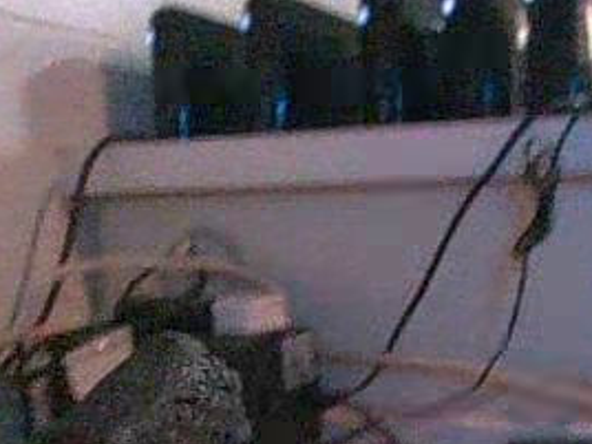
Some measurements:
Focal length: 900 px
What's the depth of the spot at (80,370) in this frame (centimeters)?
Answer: Approx. 53.5 centimetres.
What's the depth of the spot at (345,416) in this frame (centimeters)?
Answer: Approx. 61.4 centimetres.
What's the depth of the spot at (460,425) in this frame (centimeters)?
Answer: Approx. 57.7 centimetres.
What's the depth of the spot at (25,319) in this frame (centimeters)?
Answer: Approx. 68.4 centimetres.
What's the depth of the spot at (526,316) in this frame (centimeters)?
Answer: Approx. 55.5 centimetres.
